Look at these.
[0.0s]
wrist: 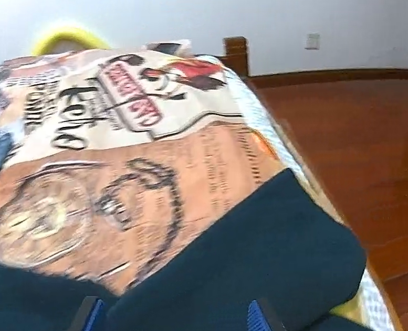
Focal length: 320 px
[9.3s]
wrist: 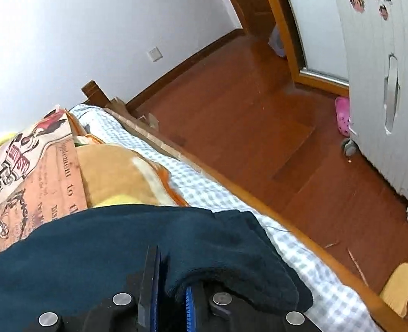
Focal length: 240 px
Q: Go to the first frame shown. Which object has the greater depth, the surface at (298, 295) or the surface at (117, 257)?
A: the surface at (117, 257)
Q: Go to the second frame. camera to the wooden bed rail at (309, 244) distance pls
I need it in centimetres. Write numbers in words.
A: twenty-six centimetres
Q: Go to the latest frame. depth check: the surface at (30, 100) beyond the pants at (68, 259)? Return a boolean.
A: true
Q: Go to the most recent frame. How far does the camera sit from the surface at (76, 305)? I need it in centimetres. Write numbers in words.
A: thirteen centimetres
